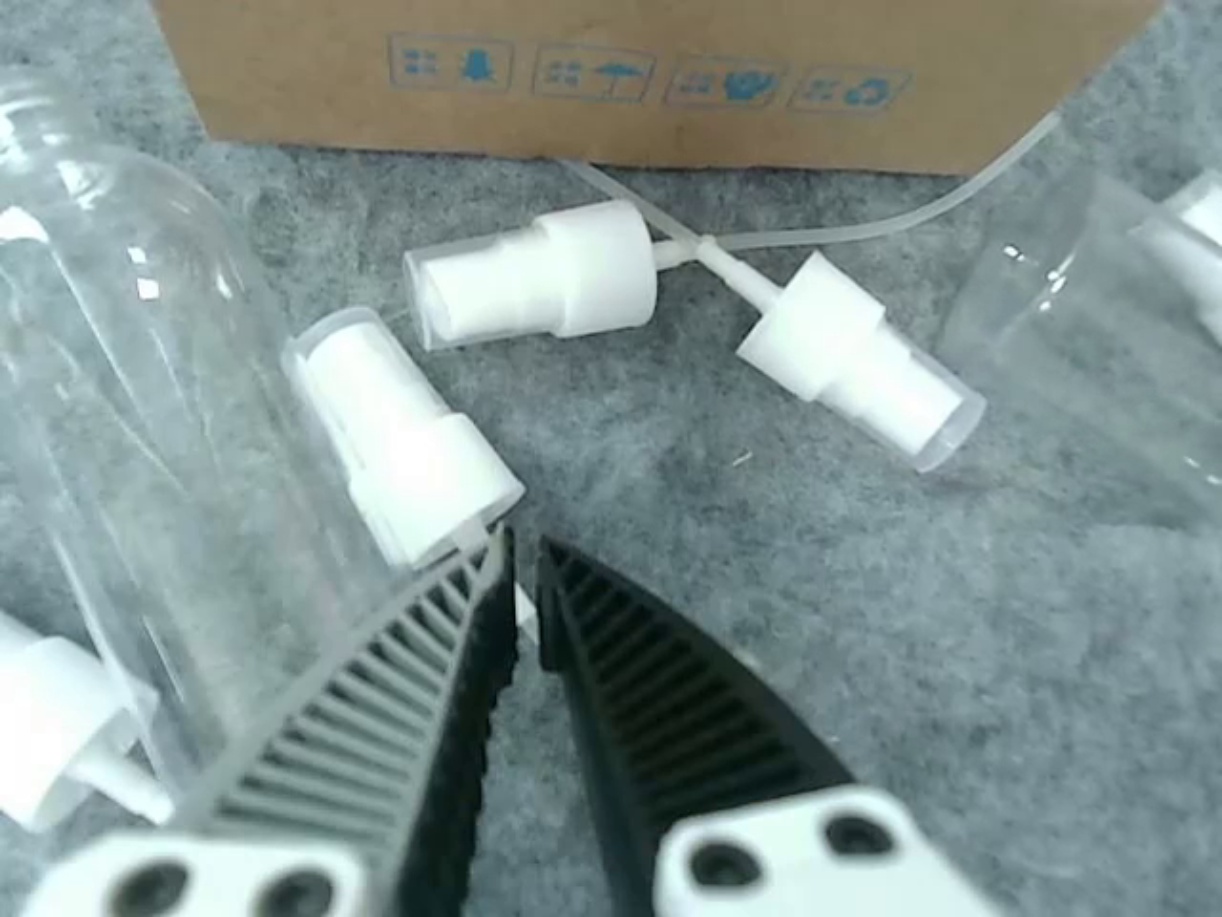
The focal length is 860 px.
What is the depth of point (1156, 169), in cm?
17.2
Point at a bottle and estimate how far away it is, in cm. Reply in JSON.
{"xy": [218, 554], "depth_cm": 13.8}
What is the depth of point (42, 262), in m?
0.142
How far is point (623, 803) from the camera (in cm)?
8.5
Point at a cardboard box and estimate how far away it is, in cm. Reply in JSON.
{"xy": [736, 109], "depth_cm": 15.7}
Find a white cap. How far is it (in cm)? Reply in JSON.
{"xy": [569, 276], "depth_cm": 14.8}
